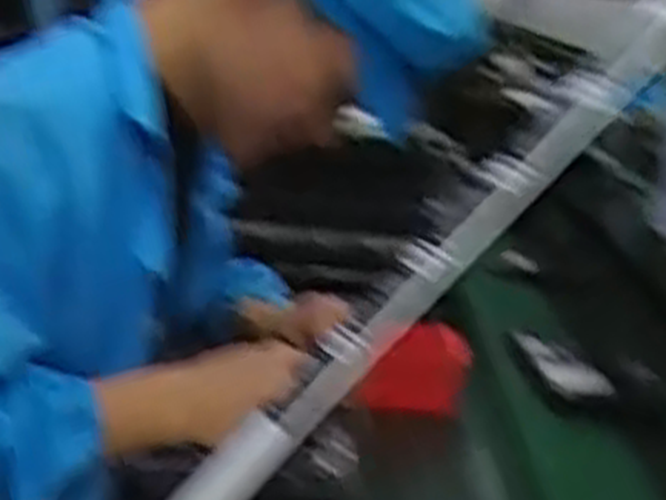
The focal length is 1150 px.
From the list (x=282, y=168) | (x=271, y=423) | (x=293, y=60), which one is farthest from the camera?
(x=282, y=168)

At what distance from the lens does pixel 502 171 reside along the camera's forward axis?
77.8 centimetres

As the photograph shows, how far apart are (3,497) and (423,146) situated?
70.7 cm

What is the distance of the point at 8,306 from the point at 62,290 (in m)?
0.056

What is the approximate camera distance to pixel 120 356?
2.934ft

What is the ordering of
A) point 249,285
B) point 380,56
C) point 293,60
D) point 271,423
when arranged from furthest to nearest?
point 249,285, point 293,60, point 380,56, point 271,423

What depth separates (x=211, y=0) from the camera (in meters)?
0.904

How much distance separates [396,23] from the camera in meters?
0.867

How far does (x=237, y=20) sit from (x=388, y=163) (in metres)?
0.464

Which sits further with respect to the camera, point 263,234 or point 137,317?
point 263,234

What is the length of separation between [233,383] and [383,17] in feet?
0.973

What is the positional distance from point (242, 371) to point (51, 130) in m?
0.234

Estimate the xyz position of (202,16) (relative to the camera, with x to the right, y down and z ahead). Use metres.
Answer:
(-0.103, -0.183, 0.912)

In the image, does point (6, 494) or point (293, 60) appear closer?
point (6, 494)

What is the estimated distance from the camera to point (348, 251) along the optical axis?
139.4 centimetres

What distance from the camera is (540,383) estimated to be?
53.07 inches

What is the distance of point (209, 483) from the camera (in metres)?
0.774

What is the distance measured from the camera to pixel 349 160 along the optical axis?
1331 mm

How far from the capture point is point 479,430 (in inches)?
44.97

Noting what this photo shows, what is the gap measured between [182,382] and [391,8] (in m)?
0.320

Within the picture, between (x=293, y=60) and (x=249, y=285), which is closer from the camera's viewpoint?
(x=293, y=60)

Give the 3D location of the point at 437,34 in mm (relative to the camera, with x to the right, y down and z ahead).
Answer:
(81, -167, 907)

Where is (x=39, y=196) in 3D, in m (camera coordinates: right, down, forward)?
(-0.206, -0.038, 0.806)
